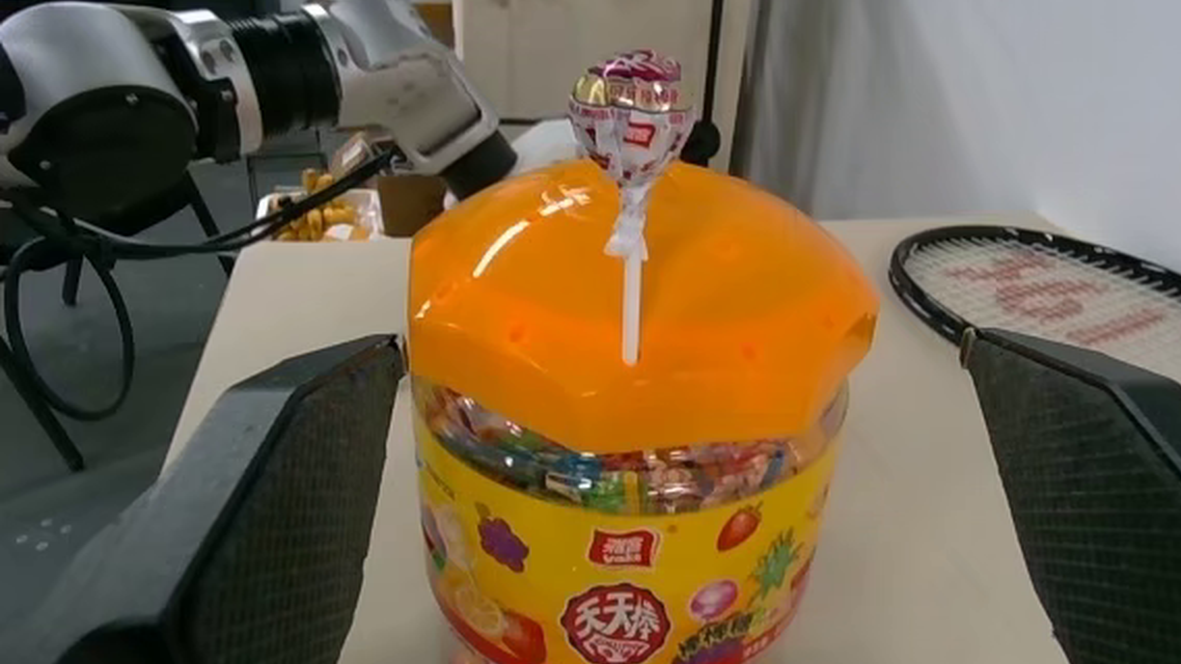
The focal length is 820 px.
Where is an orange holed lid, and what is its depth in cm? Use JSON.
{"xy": [758, 310], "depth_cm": 21.6}
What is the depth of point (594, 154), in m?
0.18
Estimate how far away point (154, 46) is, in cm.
35.1
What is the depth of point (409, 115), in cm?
43.6
